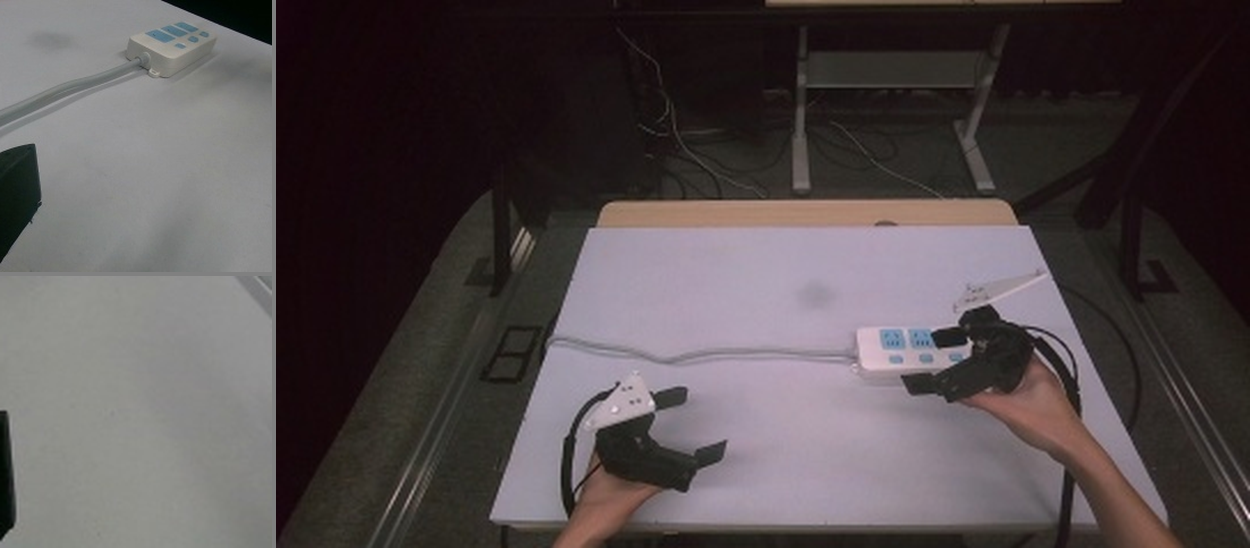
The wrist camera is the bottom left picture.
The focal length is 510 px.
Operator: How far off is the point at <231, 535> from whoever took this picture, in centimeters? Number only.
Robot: 19.9
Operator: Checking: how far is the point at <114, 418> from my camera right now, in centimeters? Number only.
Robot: 24.2
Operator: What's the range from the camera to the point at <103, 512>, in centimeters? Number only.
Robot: 22.5
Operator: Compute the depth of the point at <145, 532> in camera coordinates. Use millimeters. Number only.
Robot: 213
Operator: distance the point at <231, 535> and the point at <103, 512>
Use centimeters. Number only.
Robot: 5.8
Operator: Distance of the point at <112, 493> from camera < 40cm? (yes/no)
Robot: yes
